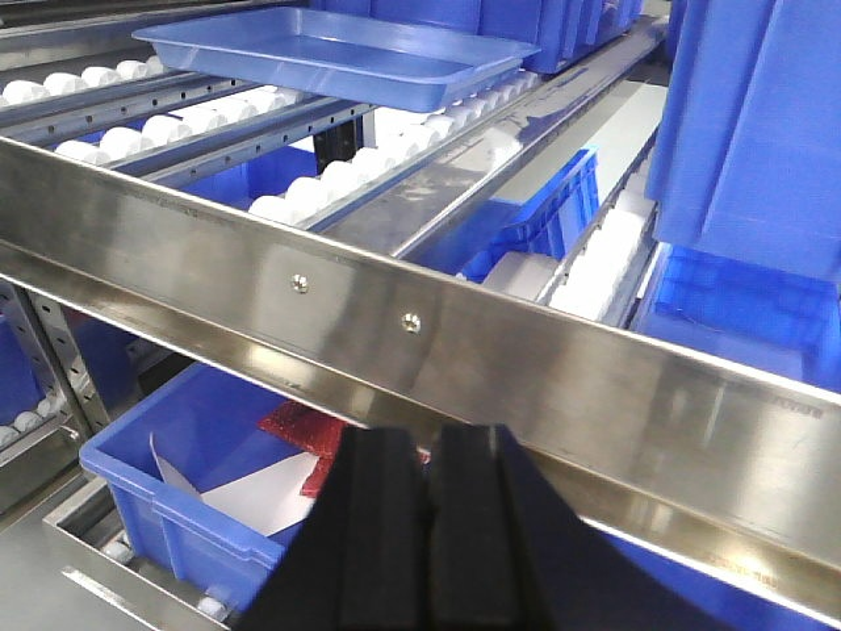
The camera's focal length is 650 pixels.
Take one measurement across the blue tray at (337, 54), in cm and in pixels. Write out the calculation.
Actual size ≈ 33.3 cm
Edge pixels: (162, 25), (497, 81)
Apparent size = √((497 − 162)² + (81 − 25)²) = 340 px
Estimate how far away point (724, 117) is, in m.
0.311
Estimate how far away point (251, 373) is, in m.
0.342
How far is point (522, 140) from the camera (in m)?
0.438
